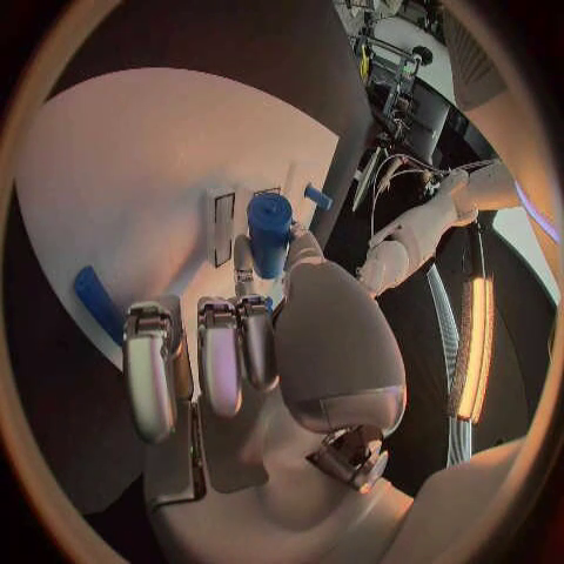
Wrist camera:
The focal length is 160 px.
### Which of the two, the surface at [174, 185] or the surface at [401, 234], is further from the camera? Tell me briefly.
My answer is the surface at [401, 234].

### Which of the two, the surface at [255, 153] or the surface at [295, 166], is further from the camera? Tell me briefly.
My answer is the surface at [295, 166].

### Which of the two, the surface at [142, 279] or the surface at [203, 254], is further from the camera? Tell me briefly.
My answer is the surface at [203, 254].

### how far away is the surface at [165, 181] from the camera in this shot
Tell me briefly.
Maybe 7.4 centimetres.

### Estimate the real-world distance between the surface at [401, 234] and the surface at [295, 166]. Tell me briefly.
They're about 30.1 centimetres apart.

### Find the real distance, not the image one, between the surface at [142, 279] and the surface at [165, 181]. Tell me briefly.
My estimate is 5.6 centimetres.

